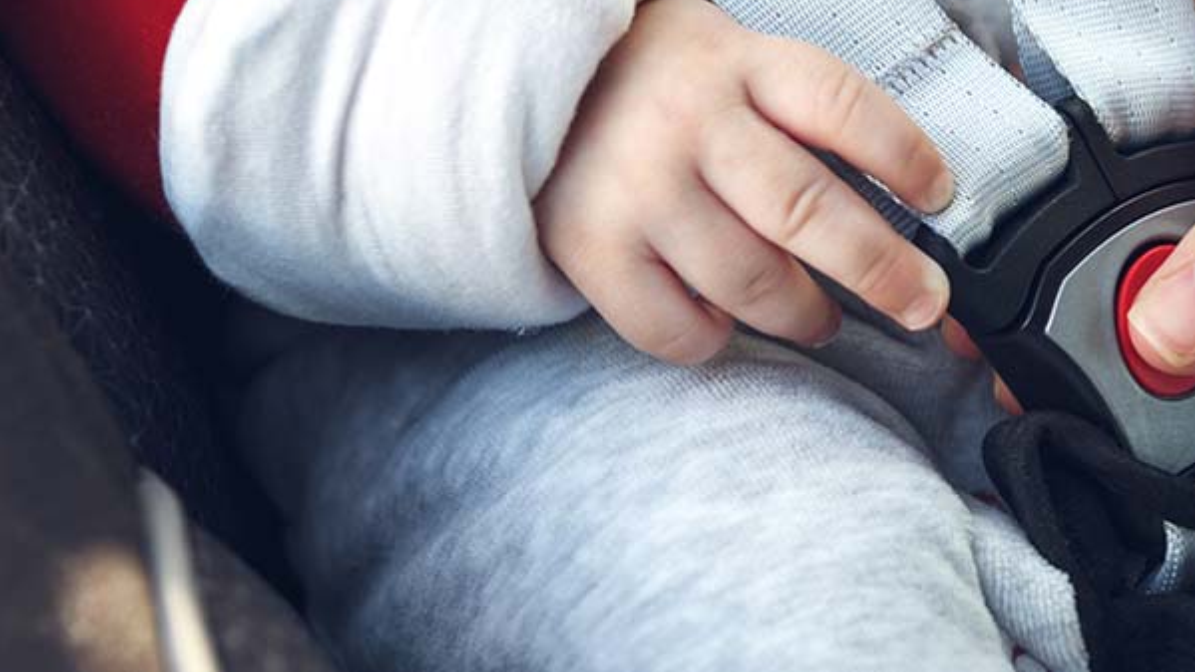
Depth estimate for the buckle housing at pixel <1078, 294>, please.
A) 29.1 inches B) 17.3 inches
B
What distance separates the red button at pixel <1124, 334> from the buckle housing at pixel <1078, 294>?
0.5 inches
